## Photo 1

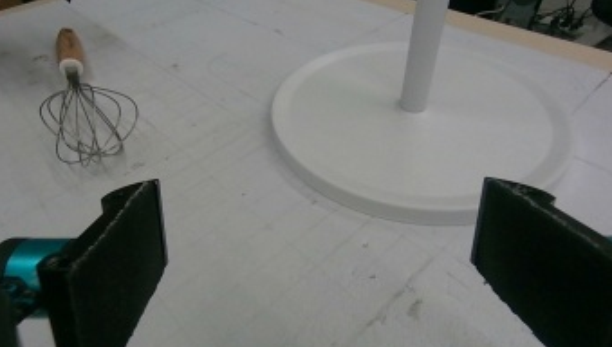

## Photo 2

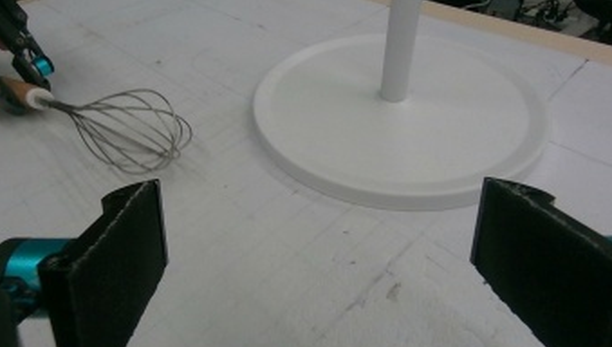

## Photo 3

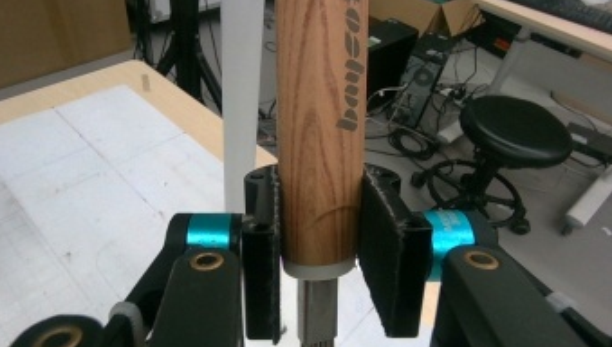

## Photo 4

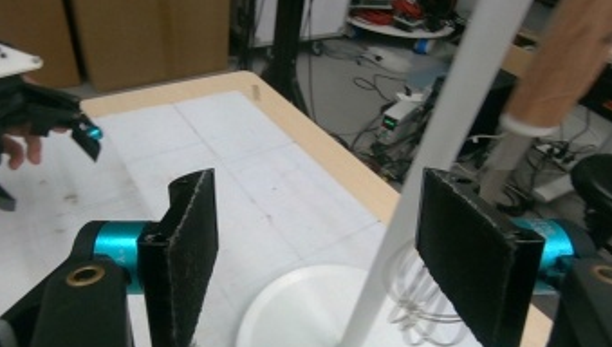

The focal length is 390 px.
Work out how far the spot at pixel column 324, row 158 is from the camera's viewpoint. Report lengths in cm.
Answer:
From where the picture was taken, the spot at pixel column 324, row 158 is about 65.0 cm away.
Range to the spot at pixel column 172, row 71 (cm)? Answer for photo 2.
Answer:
The camera sees the spot at pixel column 172, row 71 at a depth of 36.0 cm.
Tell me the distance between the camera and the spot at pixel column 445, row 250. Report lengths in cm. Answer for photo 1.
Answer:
Seen from the camera, the spot at pixel column 445, row 250 lies at a depth of 21.3 cm.
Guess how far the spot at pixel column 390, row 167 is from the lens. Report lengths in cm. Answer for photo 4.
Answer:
Along the camera's viewing axis, the spot at pixel column 390, row 167 is 175.6 cm out.
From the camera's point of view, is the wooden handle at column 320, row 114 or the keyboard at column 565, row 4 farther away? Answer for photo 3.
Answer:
In terms of distance to the camera, between the keyboard at column 565, row 4 and the wooden handle at column 320, row 114 the larger belongs to the keyboard.
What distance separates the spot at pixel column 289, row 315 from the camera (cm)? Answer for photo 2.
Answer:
The distance between the lens and the spot at pixel column 289, row 315 is 18.3 cm.
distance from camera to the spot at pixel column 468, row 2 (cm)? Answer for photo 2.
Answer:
The z-distance from the camera to the spot at pixel column 468, row 2 is 167.2 cm.
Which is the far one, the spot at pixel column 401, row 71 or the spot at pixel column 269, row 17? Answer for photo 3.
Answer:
Between the spot at pixel column 401, row 71 and the spot at pixel column 269, row 17, the greater distance from the camera belongs to the spot at pixel column 269, row 17.
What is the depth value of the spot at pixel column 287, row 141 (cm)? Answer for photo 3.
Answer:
Seen from the camera, the spot at pixel column 287, row 141 lies at a depth of 9.8 cm.
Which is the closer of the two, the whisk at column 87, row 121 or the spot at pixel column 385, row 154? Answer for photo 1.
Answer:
Depth-wise, of the whisk at column 87, row 121 and the spot at pixel column 385, row 154, the nearer is the spot at pixel column 385, row 154.
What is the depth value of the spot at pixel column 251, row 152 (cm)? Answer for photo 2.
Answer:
Along the camera's viewing axis, the spot at pixel column 251, row 152 is 27.1 cm out.
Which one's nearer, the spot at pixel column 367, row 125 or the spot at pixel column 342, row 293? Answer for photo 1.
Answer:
Weighing the spot at pixel column 367, row 125 against the spot at pixel column 342, row 293 for camera distance, the nearer is the spot at pixel column 342, row 293.
